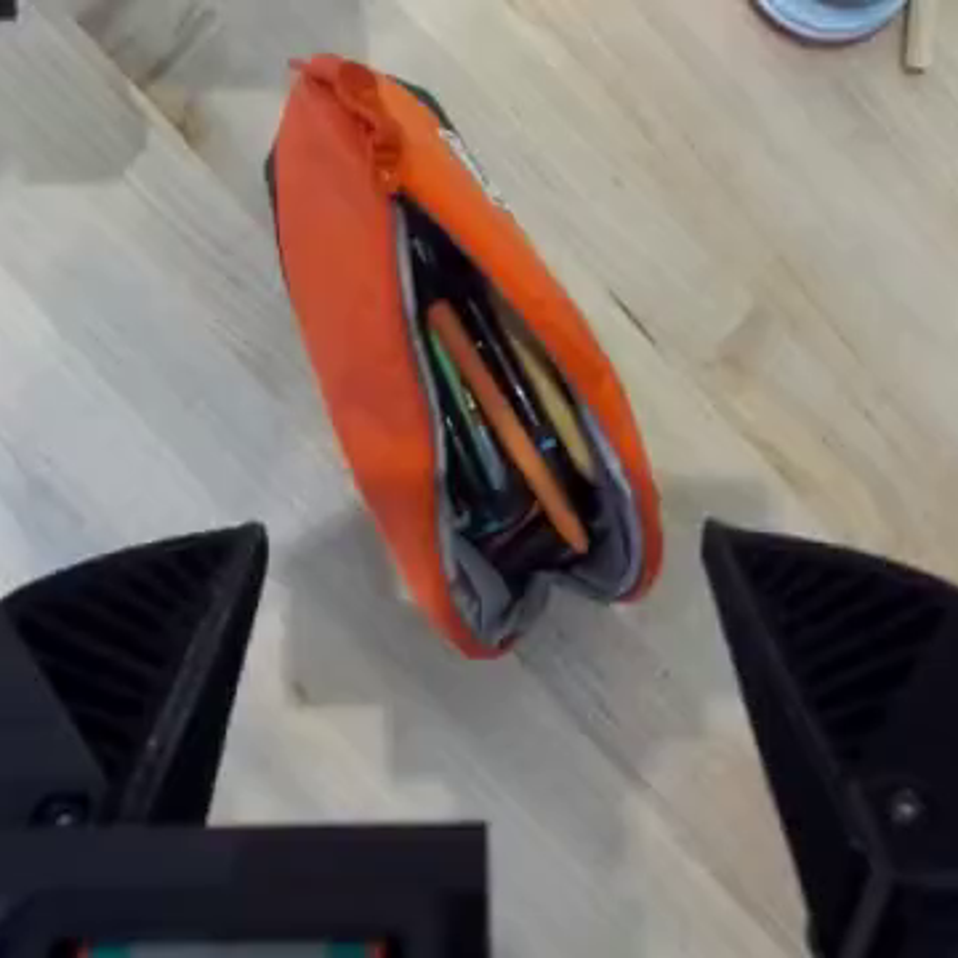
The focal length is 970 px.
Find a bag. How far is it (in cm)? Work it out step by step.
Location: (475, 397)
Edges: (325, 56), (552, 581)
Apparent span = sqrt((552 - 325)^2 + (581 - 56)^2) = 572 px
Real span: about 21.2 cm
Depth = focal length * real span / apparent span = 970 * 21.2 / 572 = 36.0 cm
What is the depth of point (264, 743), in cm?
40.6
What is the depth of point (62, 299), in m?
0.40
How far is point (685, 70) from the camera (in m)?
0.42
